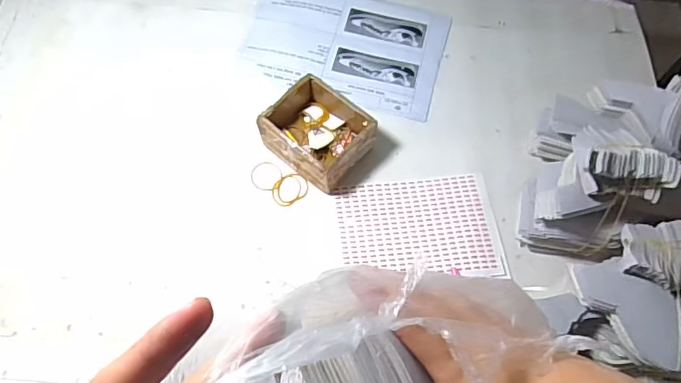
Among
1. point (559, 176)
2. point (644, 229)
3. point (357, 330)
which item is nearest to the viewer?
point (357, 330)

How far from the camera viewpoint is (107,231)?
62.6 cm

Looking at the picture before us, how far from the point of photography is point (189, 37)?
78.8 cm

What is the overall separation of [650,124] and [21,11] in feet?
2.929

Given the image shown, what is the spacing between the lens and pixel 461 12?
2.778 ft

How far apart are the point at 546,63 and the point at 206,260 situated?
1.933ft

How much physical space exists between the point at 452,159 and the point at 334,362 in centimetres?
43.9

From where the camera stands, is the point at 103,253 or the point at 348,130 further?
the point at 348,130

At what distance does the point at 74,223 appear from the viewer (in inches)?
24.66

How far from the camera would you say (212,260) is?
24.37 inches

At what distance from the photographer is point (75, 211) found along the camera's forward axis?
2.090ft

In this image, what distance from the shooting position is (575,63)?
0.815 meters

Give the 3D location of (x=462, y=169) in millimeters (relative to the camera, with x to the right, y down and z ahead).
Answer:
(163, -29, 708)

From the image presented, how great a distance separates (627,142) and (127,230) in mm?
588

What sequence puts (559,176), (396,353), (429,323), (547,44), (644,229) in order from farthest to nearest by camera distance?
1. (547,44)
2. (559,176)
3. (644,229)
4. (396,353)
5. (429,323)

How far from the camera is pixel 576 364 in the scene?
12.14 inches

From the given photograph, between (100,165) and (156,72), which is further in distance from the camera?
(156,72)

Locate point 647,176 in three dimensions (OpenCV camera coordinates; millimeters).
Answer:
(303, -14, 531)

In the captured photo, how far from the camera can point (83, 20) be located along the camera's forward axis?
2.569ft

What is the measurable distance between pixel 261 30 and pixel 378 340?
602 millimetres

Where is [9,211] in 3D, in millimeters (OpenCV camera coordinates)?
(-428, 26, 629)

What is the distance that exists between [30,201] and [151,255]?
18.6 cm
